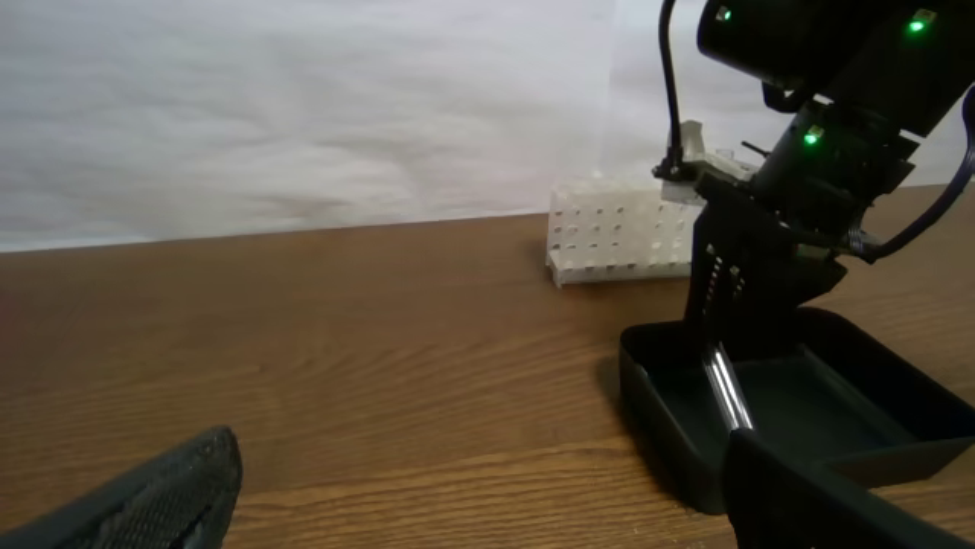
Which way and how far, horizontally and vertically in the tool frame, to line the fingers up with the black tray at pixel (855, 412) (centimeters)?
Move the gripper 25.8 cm to the right and 16.2 cm down.
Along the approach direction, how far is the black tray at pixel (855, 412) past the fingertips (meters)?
About 0.200 m along the axis.
